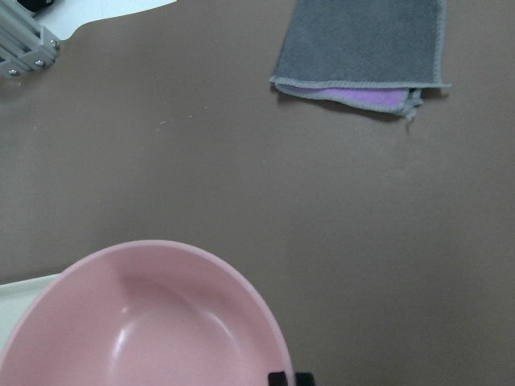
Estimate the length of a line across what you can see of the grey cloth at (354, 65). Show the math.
Real size ≈ 13.1 cm
Opposite edges: (275, 65), (440, 65)
Size in the image = 440 − 275 = 165 px
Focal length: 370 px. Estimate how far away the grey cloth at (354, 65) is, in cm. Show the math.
Depth = focal length × real size ÷ size in the image = 370 × 13.1 ÷ 165 = 29.4 cm
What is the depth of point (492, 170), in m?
0.264
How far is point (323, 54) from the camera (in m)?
0.311
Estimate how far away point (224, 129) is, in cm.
32.7
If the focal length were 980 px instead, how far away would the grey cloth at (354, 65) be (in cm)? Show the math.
Depth = focal length × real size ÷ size in the image = 980 × 13.1 ÷ 165 = 77.8 cm
